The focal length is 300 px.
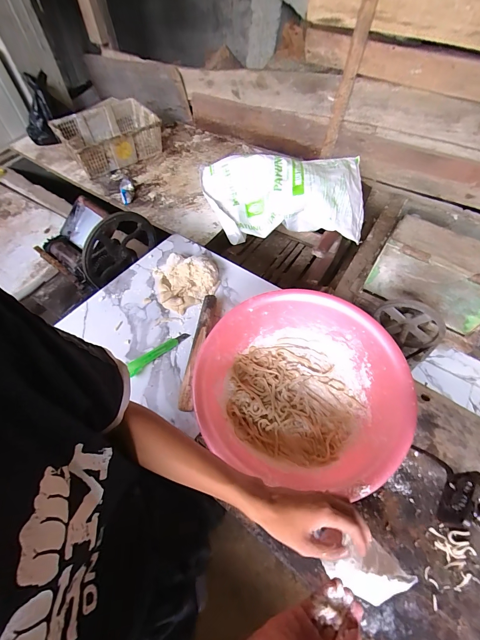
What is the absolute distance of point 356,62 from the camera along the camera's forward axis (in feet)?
4.08

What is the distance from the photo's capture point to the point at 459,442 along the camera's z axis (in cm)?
62.0

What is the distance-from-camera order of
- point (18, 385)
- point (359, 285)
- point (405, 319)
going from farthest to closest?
point (359, 285), point (405, 319), point (18, 385)

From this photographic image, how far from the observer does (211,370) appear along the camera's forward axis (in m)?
0.61

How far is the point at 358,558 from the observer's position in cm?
45.5

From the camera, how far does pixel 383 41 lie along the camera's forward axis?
3.906ft

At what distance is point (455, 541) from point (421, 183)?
146.5 cm

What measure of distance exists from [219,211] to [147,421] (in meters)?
1.06

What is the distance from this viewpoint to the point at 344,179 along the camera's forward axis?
1.21 m

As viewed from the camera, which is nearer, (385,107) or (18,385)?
(18,385)

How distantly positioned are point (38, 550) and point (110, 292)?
0.70 meters

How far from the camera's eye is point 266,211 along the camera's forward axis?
4.014 feet

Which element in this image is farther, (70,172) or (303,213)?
(70,172)

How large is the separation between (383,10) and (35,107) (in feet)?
5.11

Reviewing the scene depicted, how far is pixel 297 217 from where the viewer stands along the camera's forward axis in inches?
47.21

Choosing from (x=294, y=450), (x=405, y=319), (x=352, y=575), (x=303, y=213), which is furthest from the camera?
(x=303, y=213)

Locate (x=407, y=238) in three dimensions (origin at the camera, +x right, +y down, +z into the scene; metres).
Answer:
(0.484, -0.235, 0.861)

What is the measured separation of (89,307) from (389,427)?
0.77 m

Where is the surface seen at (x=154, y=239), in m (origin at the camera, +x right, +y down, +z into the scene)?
(-0.279, -0.262, 0.977)

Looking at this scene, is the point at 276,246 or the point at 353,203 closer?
the point at 353,203

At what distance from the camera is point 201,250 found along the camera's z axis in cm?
91.8

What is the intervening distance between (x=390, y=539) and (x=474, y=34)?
5.204ft

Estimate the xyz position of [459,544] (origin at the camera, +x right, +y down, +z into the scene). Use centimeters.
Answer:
(38.6, 39.5, 52.5)
